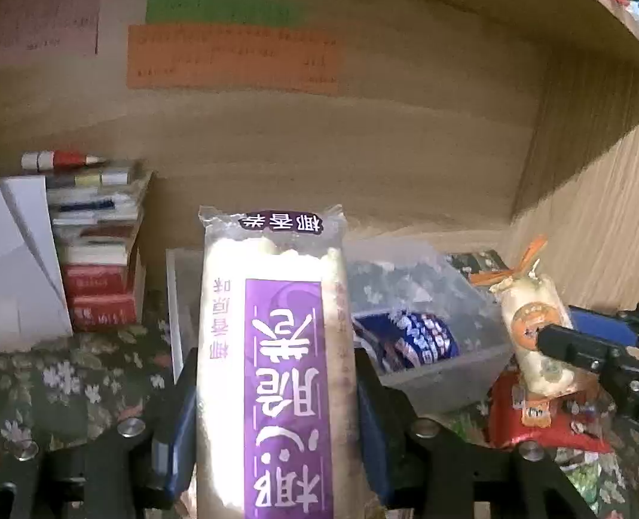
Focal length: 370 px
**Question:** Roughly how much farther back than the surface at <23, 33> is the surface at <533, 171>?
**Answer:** 25.9cm.

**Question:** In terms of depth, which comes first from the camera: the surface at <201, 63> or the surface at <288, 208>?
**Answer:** The surface at <201, 63>.

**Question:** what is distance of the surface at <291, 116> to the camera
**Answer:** 34.5cm.

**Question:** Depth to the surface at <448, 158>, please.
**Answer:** 43.0cm.

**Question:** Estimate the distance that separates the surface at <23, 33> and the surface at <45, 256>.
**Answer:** 21.6cm.

